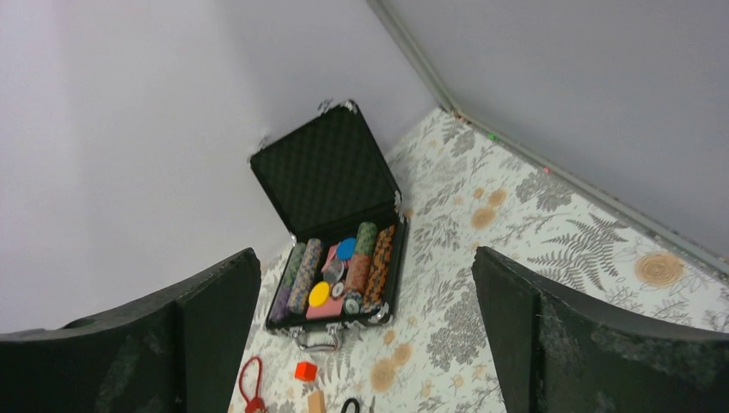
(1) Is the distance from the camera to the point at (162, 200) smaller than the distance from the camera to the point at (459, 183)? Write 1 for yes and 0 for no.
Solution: 0
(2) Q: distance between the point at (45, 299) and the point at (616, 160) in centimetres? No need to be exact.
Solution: About 113 cm, straight-line.
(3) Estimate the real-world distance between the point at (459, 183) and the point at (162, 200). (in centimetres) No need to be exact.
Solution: Around 63 cm, point to point.
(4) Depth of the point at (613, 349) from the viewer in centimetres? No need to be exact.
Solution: Depth: 6 cm.
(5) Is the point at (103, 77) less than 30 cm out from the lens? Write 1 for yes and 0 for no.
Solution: 0
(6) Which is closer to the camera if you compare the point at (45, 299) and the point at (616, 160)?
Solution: The point at (616, 160).
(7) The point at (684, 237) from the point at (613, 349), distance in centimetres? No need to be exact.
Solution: I'd say 44 cm.
